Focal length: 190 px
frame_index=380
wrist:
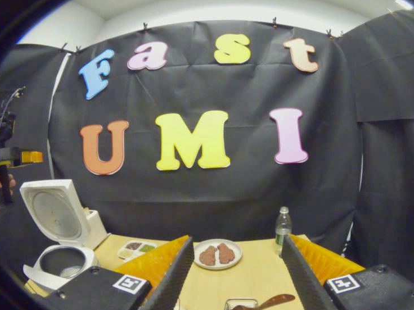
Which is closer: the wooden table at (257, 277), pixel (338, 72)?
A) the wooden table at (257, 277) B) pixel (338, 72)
A) the wooden table at (257, 277)
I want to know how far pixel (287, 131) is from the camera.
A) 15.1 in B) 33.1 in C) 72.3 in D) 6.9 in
B) 33.1 in
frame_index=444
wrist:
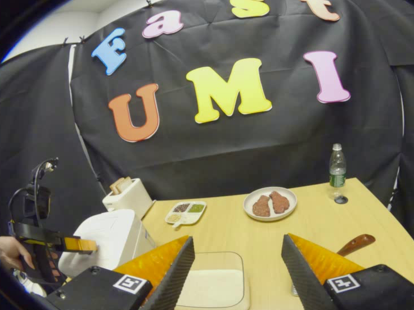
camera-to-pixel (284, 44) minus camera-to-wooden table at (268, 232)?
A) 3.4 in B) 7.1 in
B) 7.1 in
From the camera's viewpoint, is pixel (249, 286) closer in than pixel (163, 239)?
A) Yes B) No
A) Yes
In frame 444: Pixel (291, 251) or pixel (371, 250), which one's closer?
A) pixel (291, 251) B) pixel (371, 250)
A) pixel (291, 251)
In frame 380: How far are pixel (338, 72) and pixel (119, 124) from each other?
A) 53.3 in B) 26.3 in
A) 53.3 in
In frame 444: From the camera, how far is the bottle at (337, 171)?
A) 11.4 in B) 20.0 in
B) 20.0 in
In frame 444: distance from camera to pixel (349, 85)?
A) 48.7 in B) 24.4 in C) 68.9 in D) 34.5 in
B) 24.4 in
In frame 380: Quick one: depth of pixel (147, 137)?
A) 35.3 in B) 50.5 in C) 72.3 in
A) 35.3 in
